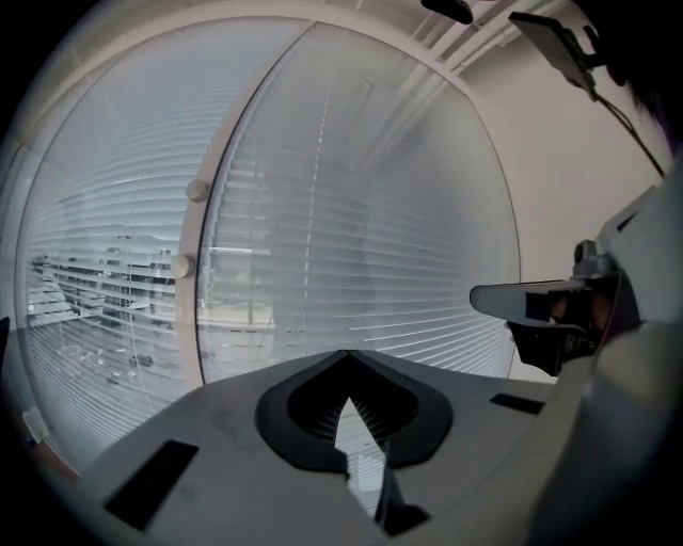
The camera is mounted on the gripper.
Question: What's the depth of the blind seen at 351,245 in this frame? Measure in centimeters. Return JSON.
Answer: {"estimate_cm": 26.3}

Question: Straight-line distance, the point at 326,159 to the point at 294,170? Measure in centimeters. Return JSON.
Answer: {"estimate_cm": 6.3}

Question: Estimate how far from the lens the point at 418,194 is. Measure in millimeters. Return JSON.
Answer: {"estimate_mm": 318}

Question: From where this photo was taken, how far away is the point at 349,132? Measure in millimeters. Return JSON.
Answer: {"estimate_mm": 268}

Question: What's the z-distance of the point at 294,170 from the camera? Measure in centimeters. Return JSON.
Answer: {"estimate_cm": 23.4}

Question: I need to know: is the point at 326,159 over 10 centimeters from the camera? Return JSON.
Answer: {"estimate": true}

